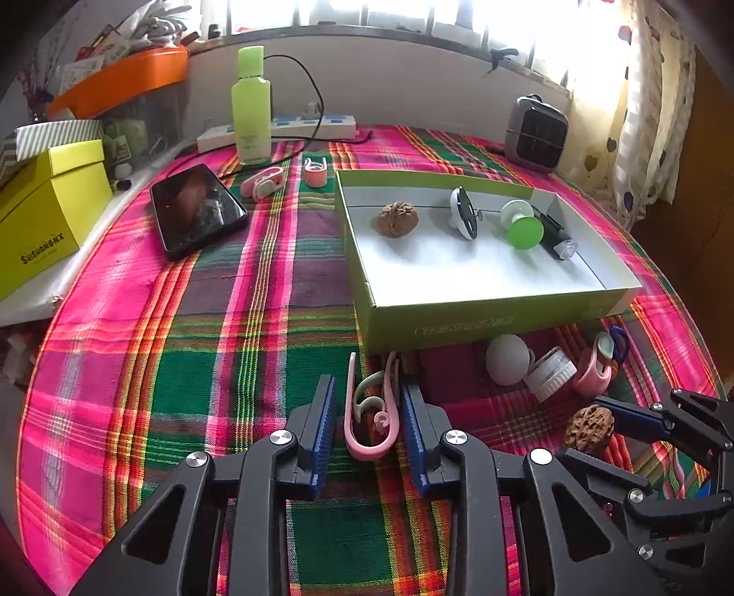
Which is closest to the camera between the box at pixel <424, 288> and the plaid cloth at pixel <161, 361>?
The plaid cloth.
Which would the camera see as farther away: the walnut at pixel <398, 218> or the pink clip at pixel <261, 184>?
The pink clip.
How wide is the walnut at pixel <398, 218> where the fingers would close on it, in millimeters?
30 millimeters.
